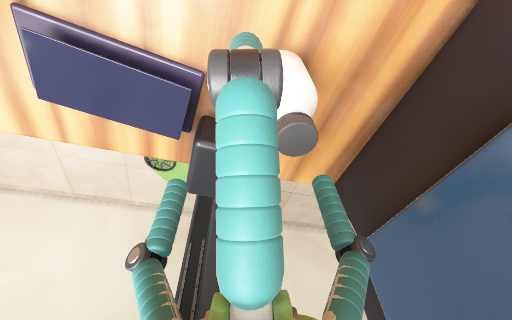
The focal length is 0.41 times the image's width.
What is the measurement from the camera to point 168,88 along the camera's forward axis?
0.208 meters

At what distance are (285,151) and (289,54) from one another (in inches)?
4.03

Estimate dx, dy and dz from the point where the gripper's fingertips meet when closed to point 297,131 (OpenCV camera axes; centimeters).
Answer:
(3.1, -1.3, 1.2)

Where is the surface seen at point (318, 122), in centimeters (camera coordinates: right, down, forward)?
(7.7, -4.6, 27.2)

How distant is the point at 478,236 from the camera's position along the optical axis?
13.6 cm

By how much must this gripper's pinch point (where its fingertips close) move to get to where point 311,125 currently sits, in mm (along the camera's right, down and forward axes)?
(40, -17, 10)

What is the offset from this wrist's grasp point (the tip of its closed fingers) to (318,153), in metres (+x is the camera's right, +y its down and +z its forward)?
(0.091, -0.004, 0.175)

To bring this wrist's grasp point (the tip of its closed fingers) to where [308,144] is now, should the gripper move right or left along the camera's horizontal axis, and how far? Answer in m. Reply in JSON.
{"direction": "right", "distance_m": 0.040}

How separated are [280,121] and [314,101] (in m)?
0.044

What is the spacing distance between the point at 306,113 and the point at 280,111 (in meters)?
0.019

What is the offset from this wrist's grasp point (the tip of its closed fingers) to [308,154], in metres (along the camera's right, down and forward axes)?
(0.077, -0.002, 0.175)

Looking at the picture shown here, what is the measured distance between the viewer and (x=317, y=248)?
1753 mm

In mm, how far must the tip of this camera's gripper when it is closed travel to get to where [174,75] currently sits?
140

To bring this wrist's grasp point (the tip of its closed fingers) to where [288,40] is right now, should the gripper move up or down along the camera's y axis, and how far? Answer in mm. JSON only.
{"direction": "up", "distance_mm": 107}

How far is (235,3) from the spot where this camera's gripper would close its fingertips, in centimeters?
13.9

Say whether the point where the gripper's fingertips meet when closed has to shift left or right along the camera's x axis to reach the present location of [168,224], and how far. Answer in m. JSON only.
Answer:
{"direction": "left", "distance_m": 0.045}

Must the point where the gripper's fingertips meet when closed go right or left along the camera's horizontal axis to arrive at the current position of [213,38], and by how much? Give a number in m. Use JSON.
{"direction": "left", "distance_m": 0.035}

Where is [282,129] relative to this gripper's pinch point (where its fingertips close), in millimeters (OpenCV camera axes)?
(21, -14, 11)

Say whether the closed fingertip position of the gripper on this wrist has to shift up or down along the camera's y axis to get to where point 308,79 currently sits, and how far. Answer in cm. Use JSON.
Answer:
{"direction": "up", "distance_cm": 5.8}

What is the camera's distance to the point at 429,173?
19.8 cm
